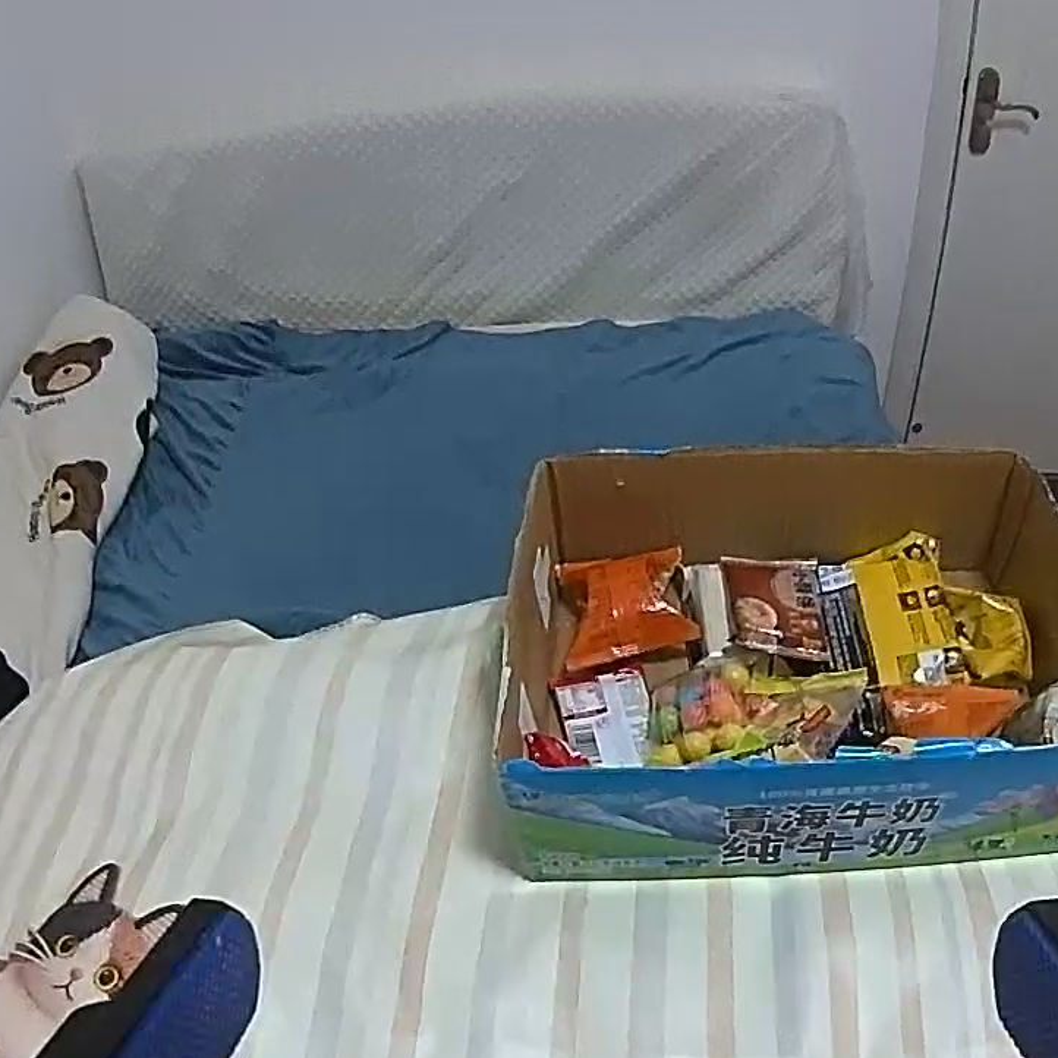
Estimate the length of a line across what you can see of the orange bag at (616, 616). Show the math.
True span ~ 7.1 cm
Edge pixels: (603, 560), (628, 664)
Apparent span = sqrt((628 - 603)**2 + (664 - 560)**2) = 107 px
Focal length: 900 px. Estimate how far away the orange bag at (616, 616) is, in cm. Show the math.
Depth = focal length * true span / apparent span = 900 * 7.1 / 107 = 59.7 cm
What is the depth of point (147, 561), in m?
1.206
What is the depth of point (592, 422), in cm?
143.9
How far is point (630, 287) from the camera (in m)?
1.710
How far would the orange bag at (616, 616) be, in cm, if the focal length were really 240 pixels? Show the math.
Depth = focal length * true span / apparent span = 240 * 7.1 / 107 = 15.9 cm
